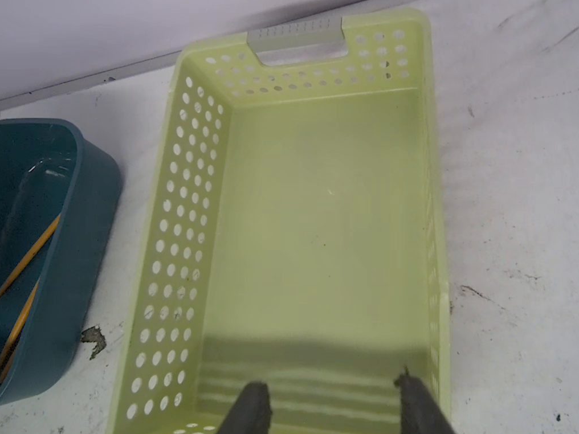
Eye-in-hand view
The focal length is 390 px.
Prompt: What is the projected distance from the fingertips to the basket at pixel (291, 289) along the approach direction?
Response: ~18.8 cm.

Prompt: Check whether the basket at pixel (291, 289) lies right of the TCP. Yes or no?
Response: No.

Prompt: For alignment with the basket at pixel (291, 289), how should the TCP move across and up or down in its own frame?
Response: Left: 2.8 cm; down: 13.4 cm.

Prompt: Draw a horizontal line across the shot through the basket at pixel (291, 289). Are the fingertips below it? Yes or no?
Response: Yes.

